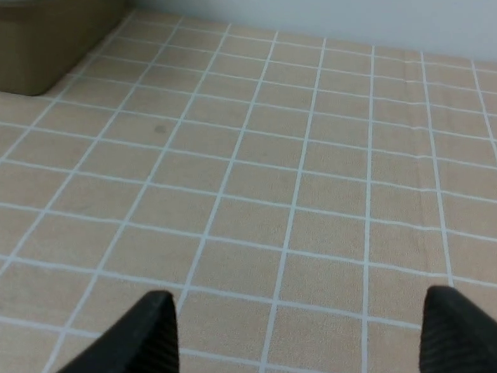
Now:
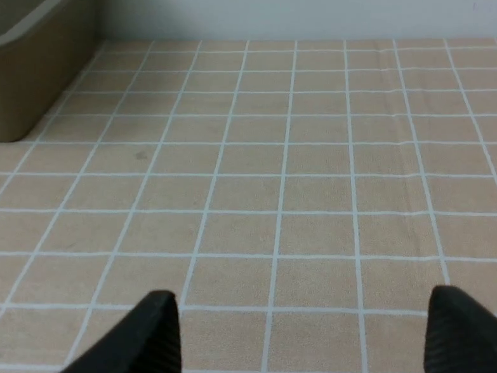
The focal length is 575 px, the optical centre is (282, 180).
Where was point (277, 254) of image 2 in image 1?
[287, 248]
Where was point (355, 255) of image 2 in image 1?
[363, 261]
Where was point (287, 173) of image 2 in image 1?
[304, 169]
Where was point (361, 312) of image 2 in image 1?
[365, 318]
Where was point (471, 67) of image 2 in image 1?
[496, 92]
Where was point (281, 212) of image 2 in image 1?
[294, 207]
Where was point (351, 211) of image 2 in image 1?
[364, 216]
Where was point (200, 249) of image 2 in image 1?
[210, 231]
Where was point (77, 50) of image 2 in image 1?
[107, 14]
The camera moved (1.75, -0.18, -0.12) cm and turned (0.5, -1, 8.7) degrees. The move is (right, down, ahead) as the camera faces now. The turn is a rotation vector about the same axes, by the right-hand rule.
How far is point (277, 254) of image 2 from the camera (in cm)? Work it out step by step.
In image 1: (287, 248)
Lens distortion: small
With the camera's turn undone = (287, 248) rotated by (-0.5, 1, -8.7) degrees = (308, 251)
Disparity in x = 308 − 277 = 31 px
Pixels from centre = 308 − 282 = 26 px
Depth = (focal length × move right − pixels from centre × move ahead) / disparity = (575 × 1.75 − 26 × (-0.12)) / 31 = (1006.25 − (-3.12)) / 31 = 1009.37 / 31 = 32.6 cm
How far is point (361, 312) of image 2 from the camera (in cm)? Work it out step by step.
In image 1: (365, 318)
Lens distortion: small
With the camera's turn undone = (365, 318) rotated by (-0.5, 1, -8.7) degrees = (396, 309)
Disparity in x = 396 − 361 = 35 px
Pixels from centre = 396 − 282 = 114 px
Depth = (focal length × move right − pixels from centre × move ahead) / disparity = (575 × 1.75 − 114 × (-0.12)) / 35 = (1006.25 − (-13.68)) / 35 = 1019.93 / 35 = 29.1 cm
